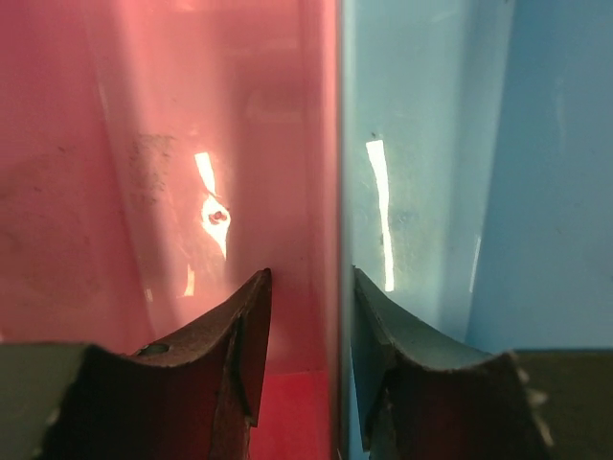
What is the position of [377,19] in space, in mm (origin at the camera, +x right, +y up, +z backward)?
(21, 69, -122)

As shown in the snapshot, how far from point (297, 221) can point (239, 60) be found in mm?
60

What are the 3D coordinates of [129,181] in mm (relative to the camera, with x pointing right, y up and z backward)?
(-66, 18, -135)

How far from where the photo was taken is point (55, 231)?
97 mm

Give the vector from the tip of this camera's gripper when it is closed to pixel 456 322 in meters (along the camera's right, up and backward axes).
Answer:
(0.067, -0.023, -0.019)

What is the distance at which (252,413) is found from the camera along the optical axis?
0.100 m

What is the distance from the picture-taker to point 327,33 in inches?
4.61

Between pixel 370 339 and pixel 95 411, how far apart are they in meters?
0.065

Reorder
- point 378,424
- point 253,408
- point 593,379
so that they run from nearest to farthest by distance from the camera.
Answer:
point 593,379
point 378,424
point 253,408

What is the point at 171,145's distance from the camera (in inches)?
5.21

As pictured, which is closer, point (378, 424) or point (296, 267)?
point (378, 424)

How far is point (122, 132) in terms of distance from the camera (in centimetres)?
12.9

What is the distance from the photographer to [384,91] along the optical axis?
0.130 m

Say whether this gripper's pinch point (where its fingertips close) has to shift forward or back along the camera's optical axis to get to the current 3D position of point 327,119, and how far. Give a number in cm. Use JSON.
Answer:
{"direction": "back", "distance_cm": 2.2}

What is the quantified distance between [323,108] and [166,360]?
0.093 metres

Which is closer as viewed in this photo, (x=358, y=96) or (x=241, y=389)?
(x=241, y=389)

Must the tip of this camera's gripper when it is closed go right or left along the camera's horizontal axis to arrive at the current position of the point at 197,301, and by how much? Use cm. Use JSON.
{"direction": "left", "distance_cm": 4.6}

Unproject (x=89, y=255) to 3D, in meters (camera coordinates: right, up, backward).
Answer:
(-0.067, -0.007, -0.112)

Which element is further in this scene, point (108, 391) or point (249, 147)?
point (249, 147)

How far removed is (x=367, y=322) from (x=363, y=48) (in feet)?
0.292

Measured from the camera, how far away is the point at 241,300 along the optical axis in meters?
0.108

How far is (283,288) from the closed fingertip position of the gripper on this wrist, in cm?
1.3

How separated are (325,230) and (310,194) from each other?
0.58 inches

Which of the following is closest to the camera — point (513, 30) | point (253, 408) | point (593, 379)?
point (593, 379)

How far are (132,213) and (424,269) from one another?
0.118m

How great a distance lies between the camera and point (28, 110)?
0.090 metres

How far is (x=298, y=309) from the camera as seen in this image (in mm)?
158
